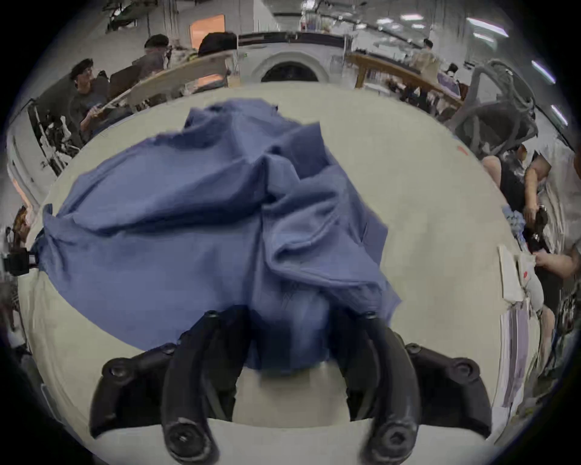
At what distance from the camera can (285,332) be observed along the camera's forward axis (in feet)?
0.265

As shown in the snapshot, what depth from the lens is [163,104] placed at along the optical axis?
1.177 feet

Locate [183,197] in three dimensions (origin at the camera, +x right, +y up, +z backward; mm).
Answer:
(-79, 26, -110)

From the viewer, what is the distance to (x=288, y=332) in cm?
8.1

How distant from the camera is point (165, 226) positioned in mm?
117

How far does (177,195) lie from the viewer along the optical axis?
110mm

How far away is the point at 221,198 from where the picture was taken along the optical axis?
0.365ft

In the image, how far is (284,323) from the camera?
8.2 cm

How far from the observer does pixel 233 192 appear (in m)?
0.111

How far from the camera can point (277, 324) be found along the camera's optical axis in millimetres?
82

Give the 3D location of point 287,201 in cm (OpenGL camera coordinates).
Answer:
(-0.2, 1.9, -10.6)
